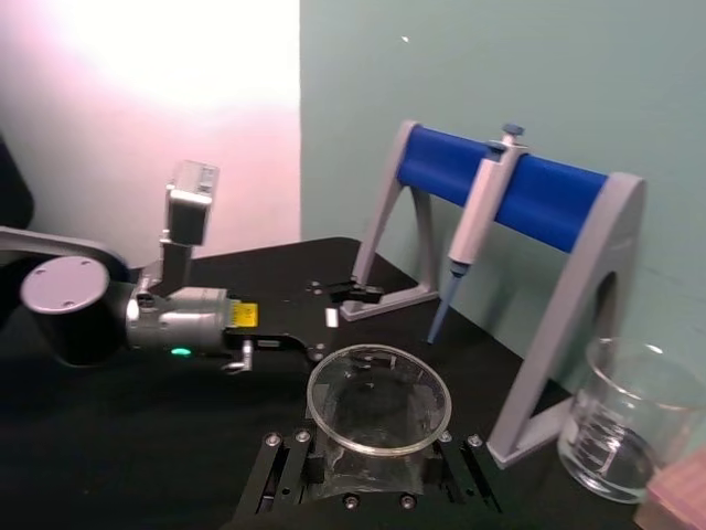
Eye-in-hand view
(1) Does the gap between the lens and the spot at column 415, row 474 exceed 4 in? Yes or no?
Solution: yes
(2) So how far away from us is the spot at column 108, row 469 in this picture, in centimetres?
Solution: The camera is 38.1 cm from the spot at column 108, row 469.
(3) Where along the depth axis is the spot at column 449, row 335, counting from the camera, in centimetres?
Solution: That's 60.6 cm.
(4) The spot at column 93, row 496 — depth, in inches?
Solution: Close to 14.1 in.
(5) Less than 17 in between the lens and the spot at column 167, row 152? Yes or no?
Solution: no
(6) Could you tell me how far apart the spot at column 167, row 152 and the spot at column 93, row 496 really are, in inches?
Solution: Straight line: 30.2 in.
